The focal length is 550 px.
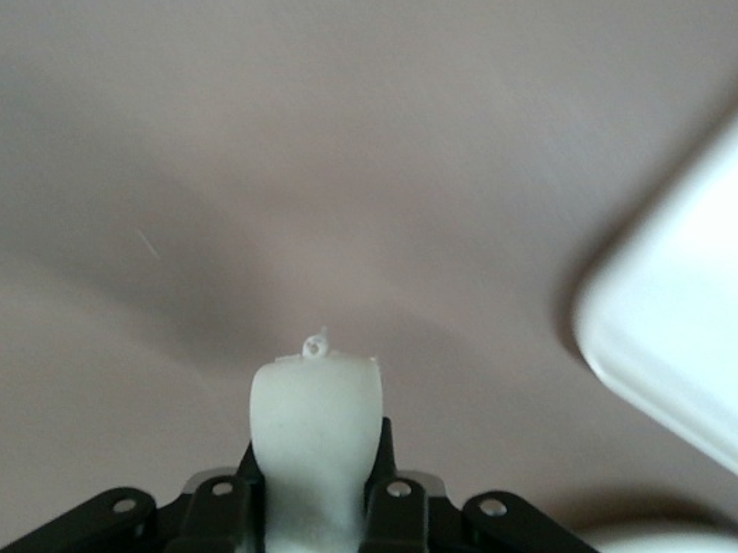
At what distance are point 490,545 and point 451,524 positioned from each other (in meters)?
0.011

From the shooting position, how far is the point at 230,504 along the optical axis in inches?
4.41

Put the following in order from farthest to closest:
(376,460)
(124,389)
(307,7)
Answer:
(124,389)
(307,7)
(376,460)

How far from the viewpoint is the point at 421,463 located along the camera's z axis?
25.7 cm

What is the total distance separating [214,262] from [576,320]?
5.93 inches

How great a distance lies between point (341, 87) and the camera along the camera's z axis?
18.9 centimetres

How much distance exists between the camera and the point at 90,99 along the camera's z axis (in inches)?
7.20

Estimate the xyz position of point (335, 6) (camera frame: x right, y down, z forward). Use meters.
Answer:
(-0.011, -0.090, 0.179)

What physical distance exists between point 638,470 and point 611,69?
0.627ft

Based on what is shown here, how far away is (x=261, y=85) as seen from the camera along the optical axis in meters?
0.186

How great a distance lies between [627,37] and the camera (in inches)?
7.50

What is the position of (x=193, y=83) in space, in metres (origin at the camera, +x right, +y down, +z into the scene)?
(-0.060, -0.066, 0.184)

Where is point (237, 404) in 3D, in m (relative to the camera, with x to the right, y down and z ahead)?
(-0.057, 0.055, 0.236)

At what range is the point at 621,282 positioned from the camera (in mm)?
223

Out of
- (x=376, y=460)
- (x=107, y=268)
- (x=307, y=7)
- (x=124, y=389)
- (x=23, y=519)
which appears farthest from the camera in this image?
(x=23, y=519)

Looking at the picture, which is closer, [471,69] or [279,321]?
[471,69]

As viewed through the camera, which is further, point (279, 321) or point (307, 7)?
point (279, 321)

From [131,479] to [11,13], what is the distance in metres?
0.194

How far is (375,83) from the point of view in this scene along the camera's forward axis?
18.9 centimetres

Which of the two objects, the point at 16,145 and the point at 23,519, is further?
the point at 23,519

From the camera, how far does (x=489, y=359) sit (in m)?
0.238

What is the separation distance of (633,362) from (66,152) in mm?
240
